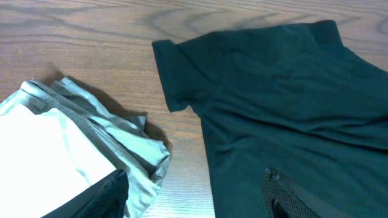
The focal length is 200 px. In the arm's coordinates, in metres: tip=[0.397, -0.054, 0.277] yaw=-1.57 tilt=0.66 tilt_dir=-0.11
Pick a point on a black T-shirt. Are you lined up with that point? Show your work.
Black T-shirt: at (284, 103)
Going straight down, the gripper lands at: (181, 156)
Error right in the image ≈ 0.209 m
Error up in the image ≈ 0.108 m
Image right, in the arm's axes = (cos(yaw), sin(yaw)) = (cos(-1.57), sin(-1.57)) = (0.001, -1.000)
Image up, in the arm's axes = (-sin(yaw), cos(yaw)) = (1.000, 0.001)
Move = error right · image right + error up · image up = 0.209 · (0.001, -1.000) + 0.108 · (1.000, 0.001) = (0.108, -0.209) m
New position = tip + move = (0.397, -0.054) + (0.108, -0.209) = (0.505, -0.263) m
Length of the move = √(0.108² + (-0.209)²) = 0.235 m
Lined up (within 0.02 m)? 0.235 ≥ 0.02, so no
